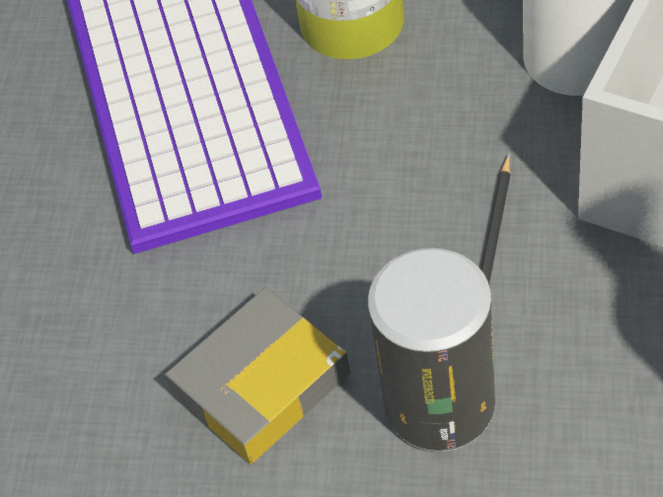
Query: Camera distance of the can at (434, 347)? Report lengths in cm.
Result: Its depth is about 80.8cm.
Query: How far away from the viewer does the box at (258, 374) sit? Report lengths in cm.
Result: 91.8cm or so.
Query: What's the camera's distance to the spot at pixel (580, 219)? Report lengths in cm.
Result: It's roughly 99.0cm from the lens.
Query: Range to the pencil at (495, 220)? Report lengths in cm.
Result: About 98.9cm.
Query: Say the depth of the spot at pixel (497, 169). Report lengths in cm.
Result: Its depth is about 102.1cm.
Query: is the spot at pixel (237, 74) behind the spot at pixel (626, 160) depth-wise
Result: yep
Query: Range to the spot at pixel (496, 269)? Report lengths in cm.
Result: Estimated at 97.5cm.
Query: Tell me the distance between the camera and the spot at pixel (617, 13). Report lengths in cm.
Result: It's roughly 99.3cm from the lens.
